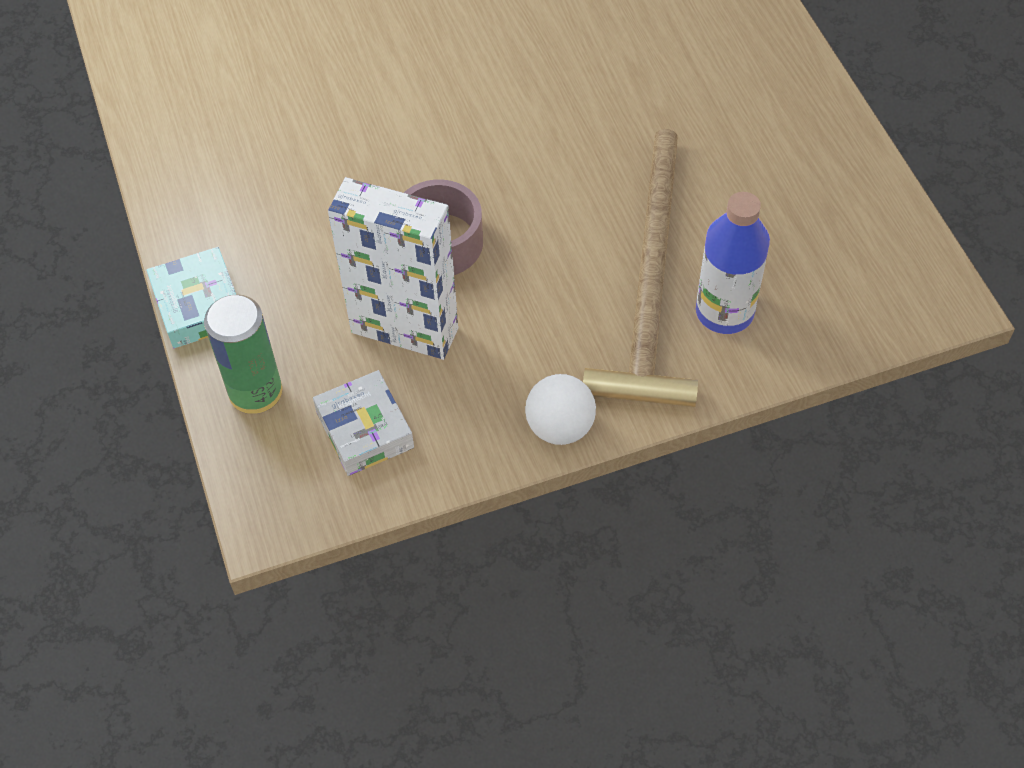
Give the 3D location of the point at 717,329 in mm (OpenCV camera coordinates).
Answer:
(206, -55, 1494)

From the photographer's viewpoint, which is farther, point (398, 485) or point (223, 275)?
point (223, 275)

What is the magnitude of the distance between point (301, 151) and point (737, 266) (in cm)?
52.0

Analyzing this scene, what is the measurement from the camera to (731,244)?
54.71 inches

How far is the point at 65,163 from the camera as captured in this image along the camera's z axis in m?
2.69

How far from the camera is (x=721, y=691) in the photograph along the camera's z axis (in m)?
2.14

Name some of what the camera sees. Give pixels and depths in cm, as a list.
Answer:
- box (395, 267): 137.7 cm

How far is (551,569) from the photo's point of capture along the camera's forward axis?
224.4cm

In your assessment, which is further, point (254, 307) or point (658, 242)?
point (658, 242)

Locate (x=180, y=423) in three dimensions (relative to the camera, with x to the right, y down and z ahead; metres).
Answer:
(-0.531, 0.063, 2.391)

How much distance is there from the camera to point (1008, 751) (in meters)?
2.08

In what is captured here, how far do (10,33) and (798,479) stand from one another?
1717 mm

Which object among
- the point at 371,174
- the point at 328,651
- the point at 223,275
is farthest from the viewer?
the point at 328,651

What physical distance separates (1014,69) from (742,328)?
1545 mm

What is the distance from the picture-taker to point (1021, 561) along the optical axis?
7.342 ft

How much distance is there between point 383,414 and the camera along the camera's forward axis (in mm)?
1419

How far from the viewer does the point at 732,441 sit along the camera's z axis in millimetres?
2356

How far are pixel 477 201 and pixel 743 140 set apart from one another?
316mm
